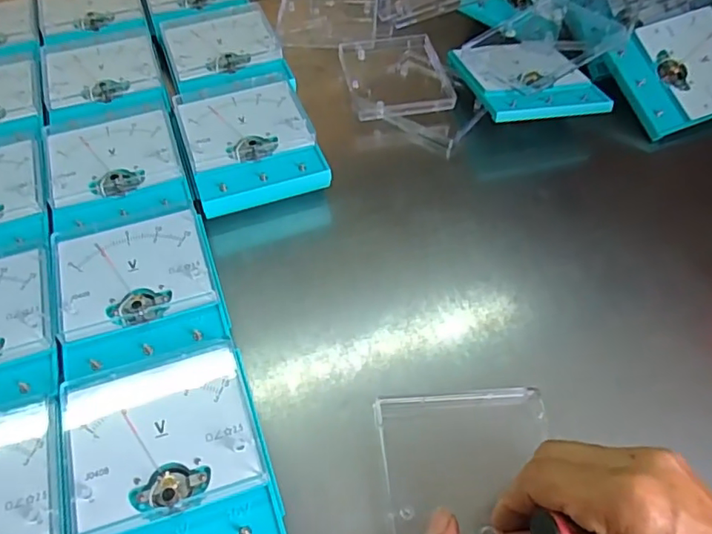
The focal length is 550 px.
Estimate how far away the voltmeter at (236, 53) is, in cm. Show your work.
Edge pixels: (162, 46), (282, 46)
Physical size ≈ 11.1 cm
Size in the image = 282 − 162 = 120 px
Distance = focal length × physical size ÷ size in the image = 550 × 11.1 ÷ 120 = 50.9 cm
